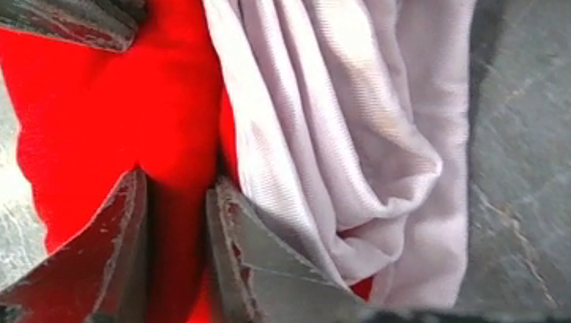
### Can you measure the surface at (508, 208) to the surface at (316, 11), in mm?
Straight line: 51 mm.

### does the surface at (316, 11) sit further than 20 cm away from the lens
No.

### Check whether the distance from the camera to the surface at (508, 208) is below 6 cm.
No.

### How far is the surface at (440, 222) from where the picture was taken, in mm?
Around 133 mm.

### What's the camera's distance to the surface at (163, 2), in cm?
It's 13.0 cm away.

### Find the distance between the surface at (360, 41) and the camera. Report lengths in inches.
Depth: 4.5 in.

